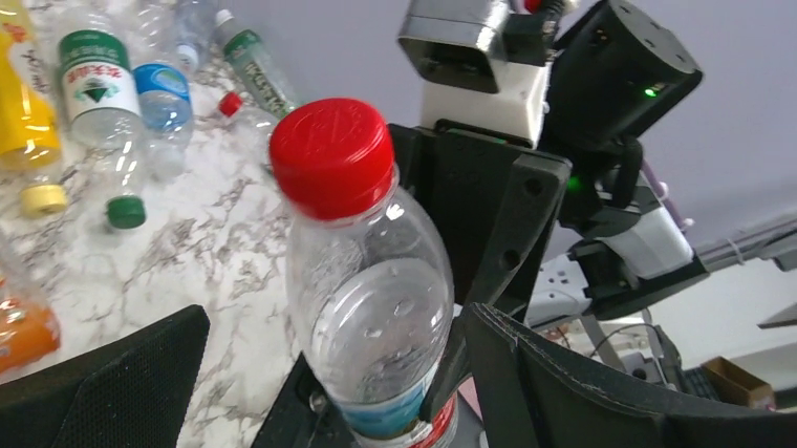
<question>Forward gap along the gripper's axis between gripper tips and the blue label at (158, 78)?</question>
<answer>Around 381 millimeters.</answer>
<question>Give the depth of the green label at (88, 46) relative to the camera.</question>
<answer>Around 425 millimeters.</answer>
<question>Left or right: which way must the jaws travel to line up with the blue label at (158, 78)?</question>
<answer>Left.</answer>
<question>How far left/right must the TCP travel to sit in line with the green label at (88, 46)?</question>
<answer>Left by 243 millimeters.</answer>
